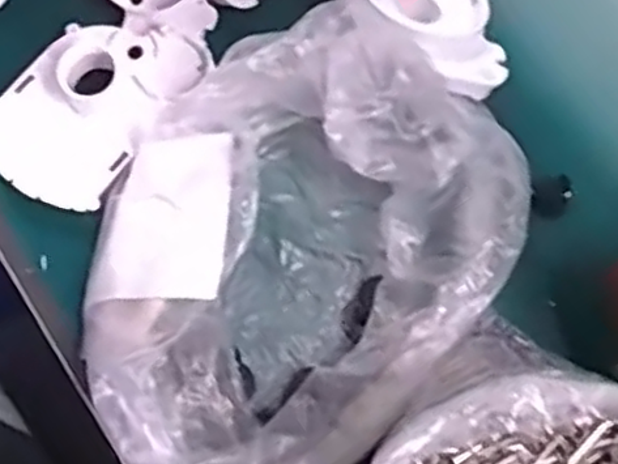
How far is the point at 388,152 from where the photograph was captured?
367 millimetres

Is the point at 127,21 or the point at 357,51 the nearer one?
the point at 357,51

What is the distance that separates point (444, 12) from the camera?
40.4 cm

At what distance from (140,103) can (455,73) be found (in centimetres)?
14.1

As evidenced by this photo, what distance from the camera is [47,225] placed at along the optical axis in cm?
38.0

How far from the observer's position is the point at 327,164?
399 mm

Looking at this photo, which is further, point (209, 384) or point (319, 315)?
point (319, 315)

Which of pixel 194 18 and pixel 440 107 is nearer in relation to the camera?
pixel 440 107

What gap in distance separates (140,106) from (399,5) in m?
0.129

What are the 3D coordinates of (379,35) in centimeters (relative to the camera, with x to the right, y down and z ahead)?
(2.9, -8.0, 35.3)

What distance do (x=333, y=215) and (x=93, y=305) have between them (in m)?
0.116

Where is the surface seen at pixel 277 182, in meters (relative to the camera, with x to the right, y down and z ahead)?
(-0.015, -0.023, 0.396)

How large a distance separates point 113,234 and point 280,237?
7.5 centimetres

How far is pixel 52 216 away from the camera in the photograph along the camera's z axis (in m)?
0.381

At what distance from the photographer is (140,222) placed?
36.7 centimetres

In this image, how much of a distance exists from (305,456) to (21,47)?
22.6 centimetres

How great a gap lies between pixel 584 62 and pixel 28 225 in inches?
11.19

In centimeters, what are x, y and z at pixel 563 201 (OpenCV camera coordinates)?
(11.6, -1.4, 40.1)

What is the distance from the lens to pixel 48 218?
0.380 m

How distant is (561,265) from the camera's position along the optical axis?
403 mm

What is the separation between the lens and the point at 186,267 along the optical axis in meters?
0.353
